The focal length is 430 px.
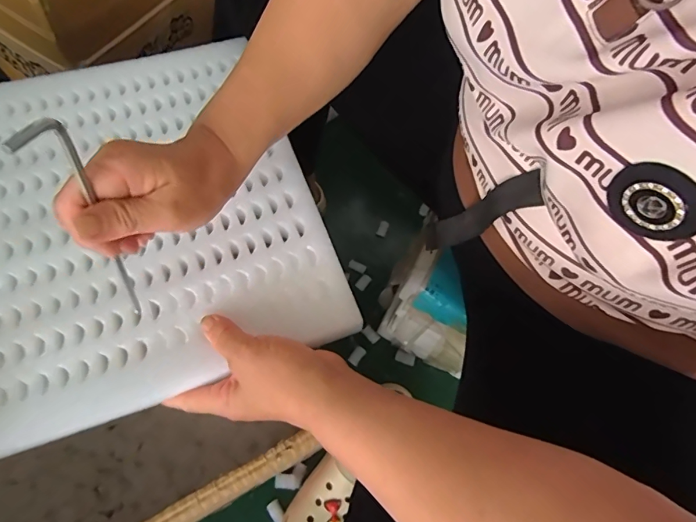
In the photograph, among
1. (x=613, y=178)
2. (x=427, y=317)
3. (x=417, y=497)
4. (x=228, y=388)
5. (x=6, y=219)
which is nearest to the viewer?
(x=613, y=178)

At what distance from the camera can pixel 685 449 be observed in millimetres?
334

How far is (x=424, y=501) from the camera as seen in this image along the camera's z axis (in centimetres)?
22.0

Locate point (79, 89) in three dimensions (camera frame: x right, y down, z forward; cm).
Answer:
(-26.7, -17.1, 40.9)

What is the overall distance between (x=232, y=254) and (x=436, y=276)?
247 millimetres

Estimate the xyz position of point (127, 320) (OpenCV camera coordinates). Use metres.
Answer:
(-0.177, 0.048, 0.332)

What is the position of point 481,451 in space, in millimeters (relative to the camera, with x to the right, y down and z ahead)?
(68, 99, 232)

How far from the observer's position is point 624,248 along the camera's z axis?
7.73 inches

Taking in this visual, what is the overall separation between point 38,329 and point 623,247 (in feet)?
1.267

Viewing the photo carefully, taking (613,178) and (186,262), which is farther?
(186,262)

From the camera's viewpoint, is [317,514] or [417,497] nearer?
[417,497]

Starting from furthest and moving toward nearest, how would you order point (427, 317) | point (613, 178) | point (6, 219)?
point (427, 317) > point (6, 219) > point (613, 178)

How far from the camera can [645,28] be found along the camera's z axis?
0.170 m

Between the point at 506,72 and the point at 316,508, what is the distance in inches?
20.76

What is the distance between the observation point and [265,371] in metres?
0.287

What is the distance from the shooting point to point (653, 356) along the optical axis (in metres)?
0.318

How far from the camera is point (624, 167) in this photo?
177 mm

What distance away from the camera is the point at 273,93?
0.299 m

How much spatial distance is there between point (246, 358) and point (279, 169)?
7.14 inches

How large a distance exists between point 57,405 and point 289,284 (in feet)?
0.639

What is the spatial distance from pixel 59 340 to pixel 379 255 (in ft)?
1.723

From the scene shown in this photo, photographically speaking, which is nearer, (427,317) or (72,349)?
(72,349)

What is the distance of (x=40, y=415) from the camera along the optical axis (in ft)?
0.986
